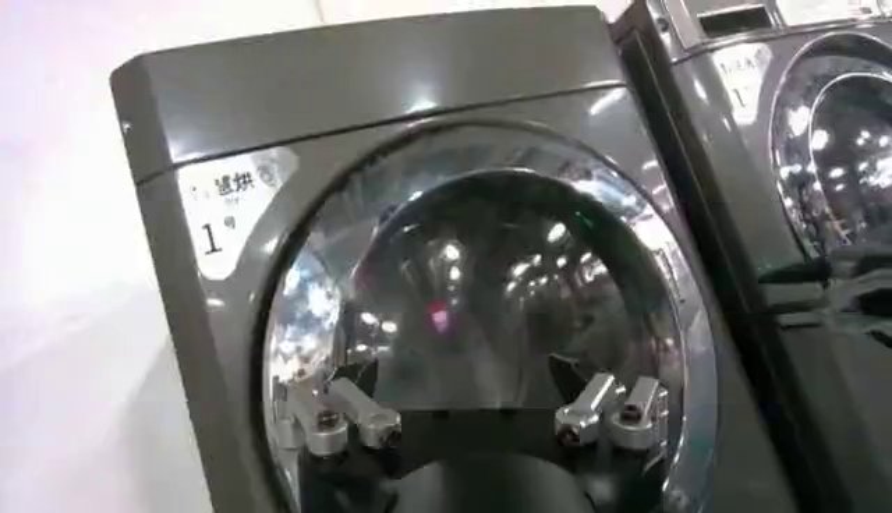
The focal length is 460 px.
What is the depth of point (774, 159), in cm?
72.5
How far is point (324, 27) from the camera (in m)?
0.545
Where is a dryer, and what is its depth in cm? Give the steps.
Position in the image: (456, 351)
Edge pixels: (168, 316), (695, 252)
Size in pixels = sqrt((695 - 168)^2 + (316 - 252)^2) = 531 px
Real size: about 64.2 cm
Depth = focal length * real size / size in pixels = 460 * 64.2 / 531 = 55.6 cm
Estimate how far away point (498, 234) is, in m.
0.568
